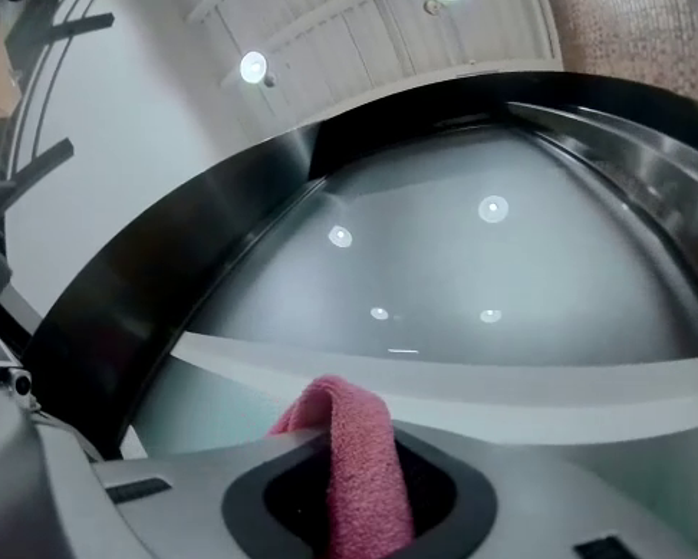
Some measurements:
<question>How far do you reckon the spot at column 444, row 325 is from the cloth @ column 349, row 510?
A: 0.255 metres B: 0.142 metres</question>
<answer>B</answer>
<question>What distance separates the spot at column 318, row 371 from the spot at column 467, row 416?
A: 0.221 metres B: 0.123 metres</question>
<answer>B</answer>
<question>Which is the more faraway one, the spot at column 517, row 467 or the cloth @ column 349, row 510?
A: the spot at column 517, row 467 B: the cloth @ column 349, row 510</question>
<answer>A</answer>
